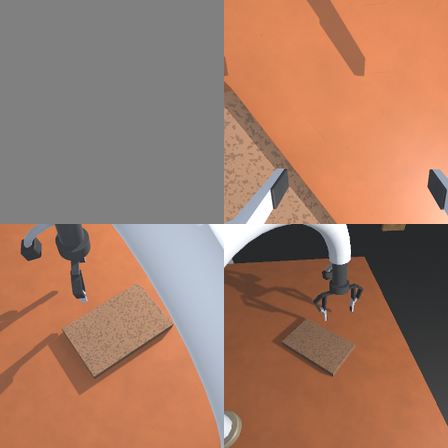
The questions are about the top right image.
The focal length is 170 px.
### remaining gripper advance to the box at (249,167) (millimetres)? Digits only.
22

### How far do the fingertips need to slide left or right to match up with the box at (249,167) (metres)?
left 0.089

